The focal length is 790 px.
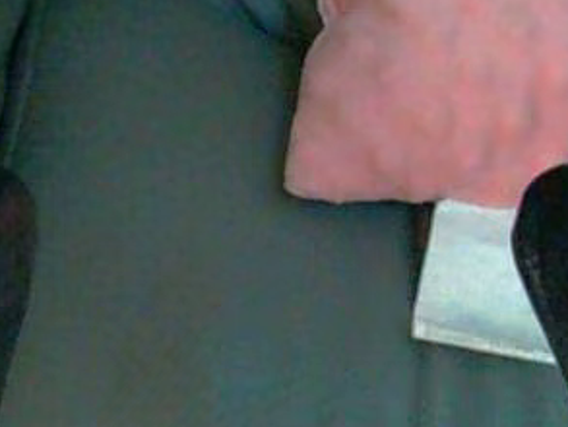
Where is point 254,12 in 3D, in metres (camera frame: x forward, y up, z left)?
(0.314, 0.081, 0.012)

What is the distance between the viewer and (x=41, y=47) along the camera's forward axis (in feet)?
0.920

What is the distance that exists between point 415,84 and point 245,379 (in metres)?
0.108

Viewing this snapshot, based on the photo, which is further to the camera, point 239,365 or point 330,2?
point 330,2

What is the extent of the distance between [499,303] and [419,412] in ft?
0.141

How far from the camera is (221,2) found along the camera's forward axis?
311 mm

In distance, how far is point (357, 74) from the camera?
0.258m

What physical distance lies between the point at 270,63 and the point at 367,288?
0.095 metres

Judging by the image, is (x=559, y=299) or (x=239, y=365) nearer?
(x=559, y=299)

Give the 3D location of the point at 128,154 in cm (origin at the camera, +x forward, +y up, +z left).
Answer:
(26.6, 2.0, 5.3)

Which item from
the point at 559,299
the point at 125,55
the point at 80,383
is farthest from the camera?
the point at 125,55

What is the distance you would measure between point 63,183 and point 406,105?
0.116 m

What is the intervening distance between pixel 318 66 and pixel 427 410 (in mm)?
117

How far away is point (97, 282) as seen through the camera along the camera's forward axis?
0.823ft

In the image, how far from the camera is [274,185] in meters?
0.271

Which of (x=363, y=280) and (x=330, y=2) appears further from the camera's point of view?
(x=330, y=2)

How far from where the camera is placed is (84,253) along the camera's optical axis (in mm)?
253

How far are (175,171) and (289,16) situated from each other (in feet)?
0.305

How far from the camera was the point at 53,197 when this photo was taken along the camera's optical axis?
25.7cm

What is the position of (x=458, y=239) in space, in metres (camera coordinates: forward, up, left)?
(0.261, -0.008, -0.056)

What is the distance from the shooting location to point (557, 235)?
3.75 inches

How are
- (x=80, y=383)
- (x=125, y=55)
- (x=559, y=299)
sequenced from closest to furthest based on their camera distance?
1. (x=559, y=299)
2. (x=80, y=383)
3. (x=125, y=55)

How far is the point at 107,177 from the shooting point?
262mm
